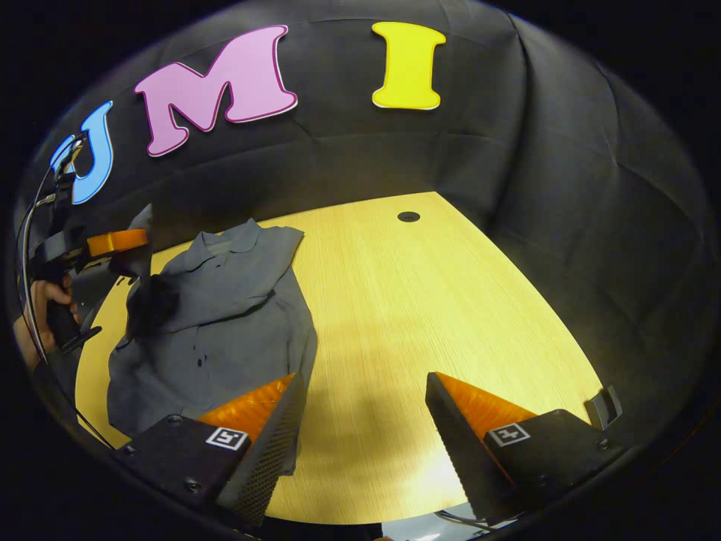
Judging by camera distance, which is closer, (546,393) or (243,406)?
(243,406)

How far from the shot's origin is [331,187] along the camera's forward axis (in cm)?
59.7

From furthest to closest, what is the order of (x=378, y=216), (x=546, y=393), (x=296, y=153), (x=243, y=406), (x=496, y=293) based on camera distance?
(x=378, y=216), (x=296, y=153), (x=496, y=293), (x=546, y=393), (x=243, y=406)

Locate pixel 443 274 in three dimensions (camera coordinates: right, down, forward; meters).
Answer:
(0.145, 0.008, 0.403)

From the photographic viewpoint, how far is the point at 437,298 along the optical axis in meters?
0.36

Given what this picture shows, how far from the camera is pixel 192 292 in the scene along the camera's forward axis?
0.43m

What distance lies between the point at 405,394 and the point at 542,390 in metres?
0.19

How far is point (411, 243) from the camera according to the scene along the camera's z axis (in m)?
0.48

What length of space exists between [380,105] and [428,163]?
230 millimetres

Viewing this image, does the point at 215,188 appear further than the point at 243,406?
Yes

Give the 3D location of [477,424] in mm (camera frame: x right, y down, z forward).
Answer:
(50, 74, 74)

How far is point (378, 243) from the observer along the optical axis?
0.50 metres

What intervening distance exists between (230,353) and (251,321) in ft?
0.23

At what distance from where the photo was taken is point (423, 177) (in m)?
0.62

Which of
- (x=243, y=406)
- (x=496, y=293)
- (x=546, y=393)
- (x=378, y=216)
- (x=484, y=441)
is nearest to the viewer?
(x=484, y=441)

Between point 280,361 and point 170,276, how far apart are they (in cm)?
43.3

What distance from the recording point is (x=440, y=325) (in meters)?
0.32

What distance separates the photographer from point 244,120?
0.37 m

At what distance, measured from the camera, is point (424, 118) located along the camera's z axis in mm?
450

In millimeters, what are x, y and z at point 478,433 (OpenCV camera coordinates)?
(48, 74, 67)

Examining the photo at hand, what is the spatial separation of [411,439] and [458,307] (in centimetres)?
22.5

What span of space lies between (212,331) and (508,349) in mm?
464

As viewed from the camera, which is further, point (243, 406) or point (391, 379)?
point (391, 379)
